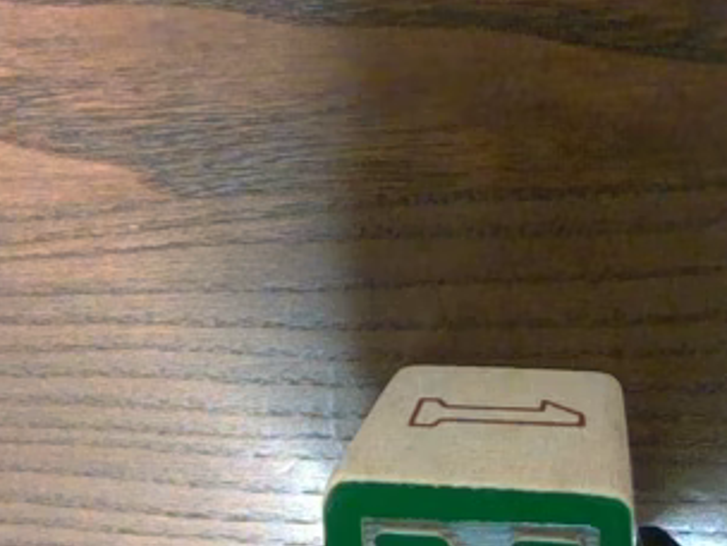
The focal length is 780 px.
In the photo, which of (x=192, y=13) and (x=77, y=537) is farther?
(x=77, y=537)

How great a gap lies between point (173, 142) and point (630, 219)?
58 mm

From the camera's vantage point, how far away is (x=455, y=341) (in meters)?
0.099

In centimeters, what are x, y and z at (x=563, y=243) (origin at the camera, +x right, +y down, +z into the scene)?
(2.4, -0.4, 9.3)

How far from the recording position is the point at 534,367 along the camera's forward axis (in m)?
0.097

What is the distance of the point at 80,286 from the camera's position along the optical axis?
11.2 cm

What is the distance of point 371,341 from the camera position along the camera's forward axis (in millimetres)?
103

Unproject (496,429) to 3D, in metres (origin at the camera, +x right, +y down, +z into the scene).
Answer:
(0.015, 0.017, 0.082)

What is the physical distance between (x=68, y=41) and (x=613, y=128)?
0.224ft

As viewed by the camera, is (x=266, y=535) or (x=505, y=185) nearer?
(x=505, y=185)

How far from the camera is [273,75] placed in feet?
0.321

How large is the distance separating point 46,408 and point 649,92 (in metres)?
0.094

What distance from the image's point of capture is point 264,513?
114 mm

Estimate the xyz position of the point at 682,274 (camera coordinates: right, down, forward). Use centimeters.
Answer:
(3.9, 0.0, 8.9)

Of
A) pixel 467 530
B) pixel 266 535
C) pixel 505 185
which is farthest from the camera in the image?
pixel 266 535

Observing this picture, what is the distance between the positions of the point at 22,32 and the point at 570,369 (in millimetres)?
81

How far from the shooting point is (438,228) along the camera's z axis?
97mm

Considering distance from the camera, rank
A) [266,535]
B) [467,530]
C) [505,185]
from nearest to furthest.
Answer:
[467,530], [505,185], [266,535]

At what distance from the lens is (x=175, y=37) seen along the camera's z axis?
0.100 m

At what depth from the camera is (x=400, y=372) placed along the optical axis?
9.9 cm

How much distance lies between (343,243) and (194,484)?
0.044 metres

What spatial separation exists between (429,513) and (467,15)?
0.182 ft

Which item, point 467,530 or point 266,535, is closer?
point 467,530
